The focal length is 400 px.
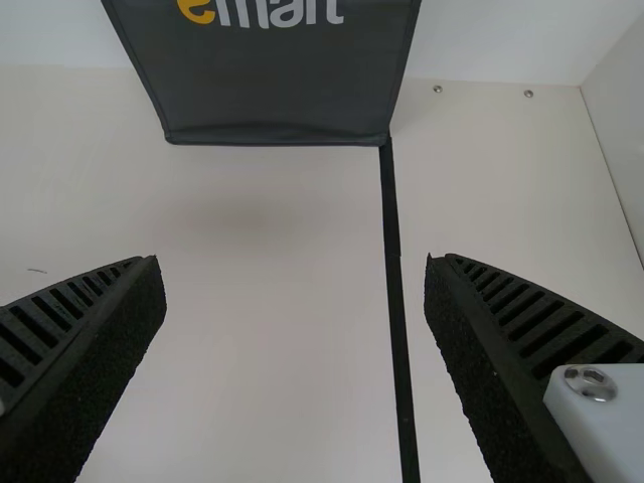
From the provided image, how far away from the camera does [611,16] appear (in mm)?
509

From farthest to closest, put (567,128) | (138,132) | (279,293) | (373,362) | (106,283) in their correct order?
(567,128) → (138,132) → (279,293) → (373,362) → (106,283)

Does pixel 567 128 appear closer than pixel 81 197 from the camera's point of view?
No

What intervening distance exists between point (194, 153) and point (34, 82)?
272mm

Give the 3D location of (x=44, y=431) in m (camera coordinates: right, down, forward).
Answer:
(-0.045, 0.031, 0.064)

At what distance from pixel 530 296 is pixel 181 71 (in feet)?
1.412

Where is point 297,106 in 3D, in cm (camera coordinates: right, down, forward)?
(-3.0, -16.0, 46.7)

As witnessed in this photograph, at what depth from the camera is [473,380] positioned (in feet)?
0.270

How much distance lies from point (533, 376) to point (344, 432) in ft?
1.185

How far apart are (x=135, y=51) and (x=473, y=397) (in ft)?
1.461

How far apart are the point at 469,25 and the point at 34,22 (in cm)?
57.3

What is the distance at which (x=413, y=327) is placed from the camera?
438 millimetres

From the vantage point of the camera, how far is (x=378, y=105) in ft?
1.567

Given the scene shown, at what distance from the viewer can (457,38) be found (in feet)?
1.765

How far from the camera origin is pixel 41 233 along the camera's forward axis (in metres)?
0.465

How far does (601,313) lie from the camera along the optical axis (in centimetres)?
45.9

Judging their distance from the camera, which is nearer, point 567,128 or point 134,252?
point 134,252

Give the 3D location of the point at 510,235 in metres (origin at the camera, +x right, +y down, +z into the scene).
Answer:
(0.235, -0.007, 0.493)

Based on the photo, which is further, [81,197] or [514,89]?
[514,89]

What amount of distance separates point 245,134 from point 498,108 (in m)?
0.373

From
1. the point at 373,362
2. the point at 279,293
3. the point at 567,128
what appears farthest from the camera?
the point at 567,128

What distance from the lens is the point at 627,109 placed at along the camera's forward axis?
1.695 feet

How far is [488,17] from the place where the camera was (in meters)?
0.509
